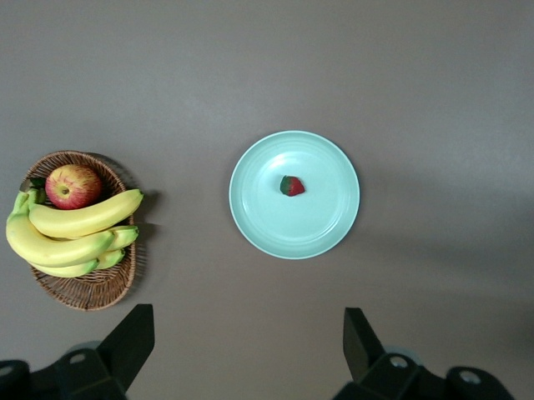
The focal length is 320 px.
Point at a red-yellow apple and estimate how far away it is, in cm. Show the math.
Location: (73, 185)
Edges: (73, 164), (73, 209)
Size in the image = 209 - 164 = 45 px
Real size ≈ 6.9 cm
Distance from the camera = focal length * real size / size in the image = 320 * 6.9 / 45 = 49.1 cm
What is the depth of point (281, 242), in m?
0.521
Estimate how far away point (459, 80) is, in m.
0.459
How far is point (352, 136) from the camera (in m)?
0.490
